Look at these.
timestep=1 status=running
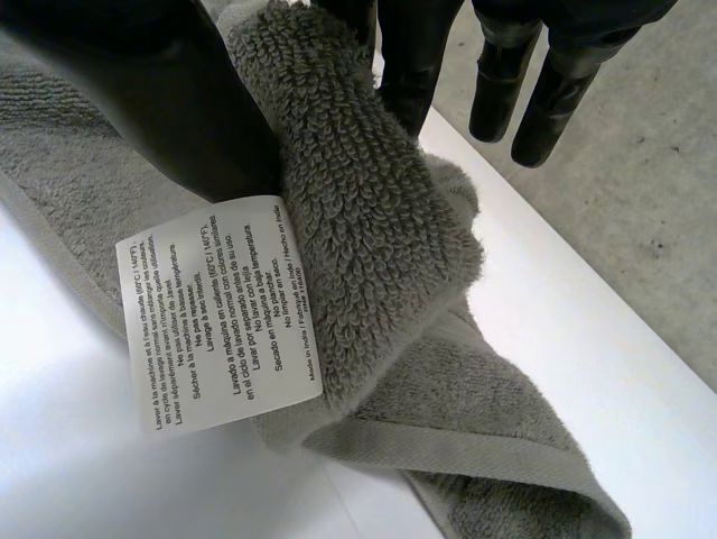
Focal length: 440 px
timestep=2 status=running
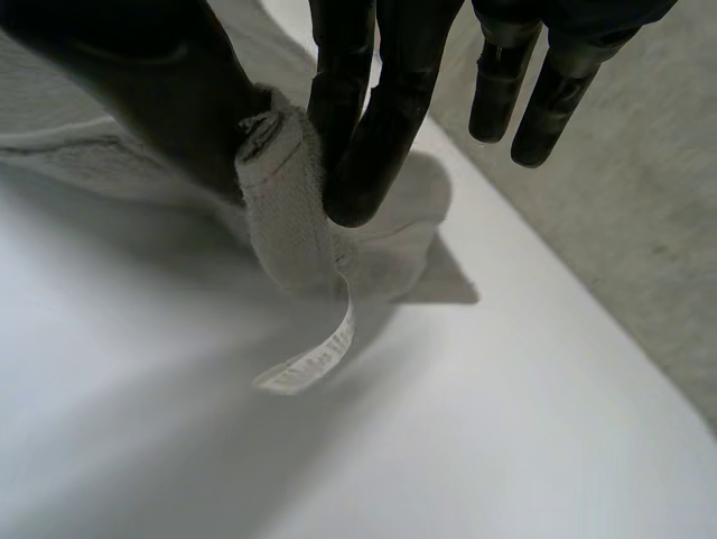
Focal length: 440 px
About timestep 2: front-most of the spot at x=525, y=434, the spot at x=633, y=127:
The spot at x=525, y=434
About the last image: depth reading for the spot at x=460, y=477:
12.6 inches
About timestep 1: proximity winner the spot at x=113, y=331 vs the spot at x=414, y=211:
The spot at x=414, y=211
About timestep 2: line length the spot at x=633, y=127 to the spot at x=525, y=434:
17.0 inches
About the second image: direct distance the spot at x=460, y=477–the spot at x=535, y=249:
16.0 inches
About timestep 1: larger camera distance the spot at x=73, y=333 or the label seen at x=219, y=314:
The spot at x=73, y=333
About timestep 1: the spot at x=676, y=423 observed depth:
16.9 inches
